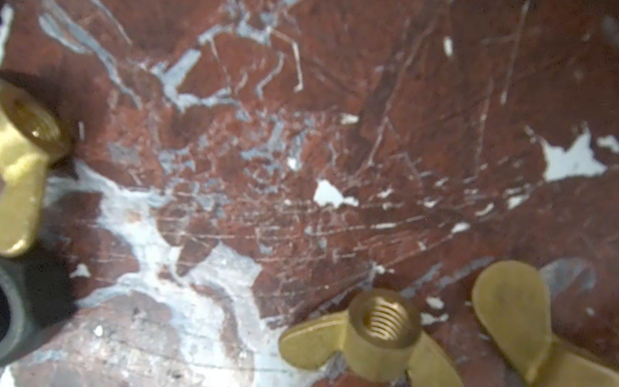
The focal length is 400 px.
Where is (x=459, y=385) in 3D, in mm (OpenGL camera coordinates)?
(32, -38, -79)

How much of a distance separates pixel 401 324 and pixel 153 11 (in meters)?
0.080

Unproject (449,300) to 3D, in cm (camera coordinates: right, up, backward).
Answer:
(3.1, -2.2, -8.5)

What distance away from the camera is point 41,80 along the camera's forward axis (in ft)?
0.314

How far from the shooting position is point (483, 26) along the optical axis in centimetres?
8.4

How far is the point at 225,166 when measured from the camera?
91mm

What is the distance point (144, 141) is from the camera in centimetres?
9.3

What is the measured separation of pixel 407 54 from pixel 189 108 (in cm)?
4.7

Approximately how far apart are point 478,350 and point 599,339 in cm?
2.5

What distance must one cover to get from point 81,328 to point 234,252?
0.043 m

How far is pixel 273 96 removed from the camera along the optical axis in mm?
89

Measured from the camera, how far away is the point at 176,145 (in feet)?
0.302

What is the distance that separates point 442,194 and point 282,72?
4.1cm

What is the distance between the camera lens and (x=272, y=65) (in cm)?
8.9

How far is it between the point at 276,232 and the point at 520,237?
0.172 ft

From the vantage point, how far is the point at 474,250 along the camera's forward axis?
84mm

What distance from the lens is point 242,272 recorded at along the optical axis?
0.297 ft

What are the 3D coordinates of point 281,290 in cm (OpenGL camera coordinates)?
(-0.6, -2.1, -8.9)
